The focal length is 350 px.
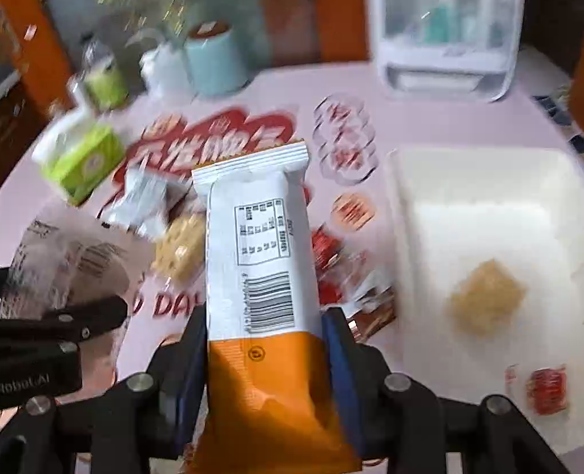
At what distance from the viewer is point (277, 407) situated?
0.09m

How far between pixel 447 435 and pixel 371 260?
319 mm

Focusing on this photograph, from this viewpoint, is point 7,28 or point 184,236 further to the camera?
point 7,28

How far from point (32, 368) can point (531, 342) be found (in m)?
0.40

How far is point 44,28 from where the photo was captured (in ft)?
1.82

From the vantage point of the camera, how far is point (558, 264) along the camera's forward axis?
0.33 meters

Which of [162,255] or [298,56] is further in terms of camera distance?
[298,56]

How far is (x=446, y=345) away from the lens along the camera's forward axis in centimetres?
30.6

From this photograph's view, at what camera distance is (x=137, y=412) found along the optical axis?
66 mm

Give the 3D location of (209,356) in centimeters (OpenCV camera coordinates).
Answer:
(-2.4, 3.6, 9.9)

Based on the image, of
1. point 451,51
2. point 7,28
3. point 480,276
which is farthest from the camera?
point 7,28

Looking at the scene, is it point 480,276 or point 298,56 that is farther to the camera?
point 298,56

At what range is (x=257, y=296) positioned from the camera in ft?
0.35

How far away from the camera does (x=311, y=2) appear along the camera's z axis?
594mm

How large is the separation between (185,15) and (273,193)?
2.276 ft

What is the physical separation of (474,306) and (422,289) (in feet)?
0.20

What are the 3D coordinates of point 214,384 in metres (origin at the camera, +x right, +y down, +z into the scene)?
(-0.022, 0.044, 0.095)

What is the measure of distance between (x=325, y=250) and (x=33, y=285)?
0.881 ft

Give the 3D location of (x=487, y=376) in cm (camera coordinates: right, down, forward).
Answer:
(19.0, 13.4, 27.9)

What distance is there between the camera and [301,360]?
0.10m

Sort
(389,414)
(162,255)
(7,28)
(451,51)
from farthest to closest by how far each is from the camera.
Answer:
(7,28) → (451,51) → (162,255) → (389,414)

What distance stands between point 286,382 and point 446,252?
1.080 ft

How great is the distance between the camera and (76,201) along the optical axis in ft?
1.63
